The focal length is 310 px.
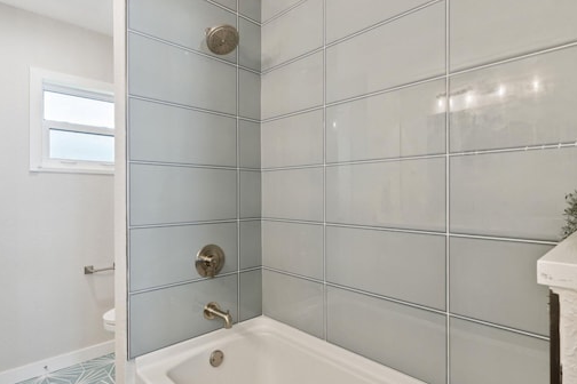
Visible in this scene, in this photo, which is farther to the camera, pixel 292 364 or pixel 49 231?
pixel 49 231

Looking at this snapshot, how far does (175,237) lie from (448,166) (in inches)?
45.6

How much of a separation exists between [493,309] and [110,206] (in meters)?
2.49

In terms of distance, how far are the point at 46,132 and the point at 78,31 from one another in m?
0.80

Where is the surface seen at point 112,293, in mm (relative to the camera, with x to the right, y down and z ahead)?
(-1384, 800, 2443)

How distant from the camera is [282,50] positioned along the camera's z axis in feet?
5.43

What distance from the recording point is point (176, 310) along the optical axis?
1417 mm

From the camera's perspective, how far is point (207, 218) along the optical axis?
5.04ft

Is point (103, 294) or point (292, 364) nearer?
point (292, 364)

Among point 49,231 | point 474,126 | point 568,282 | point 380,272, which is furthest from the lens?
point 49,231

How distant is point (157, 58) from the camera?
4.56 feet

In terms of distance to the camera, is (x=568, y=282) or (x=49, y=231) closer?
(x=568, y=282)

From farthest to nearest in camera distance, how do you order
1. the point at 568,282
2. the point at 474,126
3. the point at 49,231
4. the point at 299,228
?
the point at 49,231, the point at 299,228, the point at 474,126, the point at 568,282

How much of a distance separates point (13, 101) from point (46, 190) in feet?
1.98

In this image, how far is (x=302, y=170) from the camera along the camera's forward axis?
154 centimetres

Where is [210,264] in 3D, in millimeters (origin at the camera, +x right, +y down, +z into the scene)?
(-383, 356, 1515)

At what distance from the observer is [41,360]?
212 centimetres

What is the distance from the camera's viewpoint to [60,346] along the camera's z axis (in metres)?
2.20

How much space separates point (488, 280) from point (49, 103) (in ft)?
9.21

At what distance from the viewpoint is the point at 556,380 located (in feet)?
1.17

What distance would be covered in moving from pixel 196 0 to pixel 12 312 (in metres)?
2.25

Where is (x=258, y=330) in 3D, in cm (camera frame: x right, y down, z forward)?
(-16, 73, 161)

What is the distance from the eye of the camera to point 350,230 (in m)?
1.35
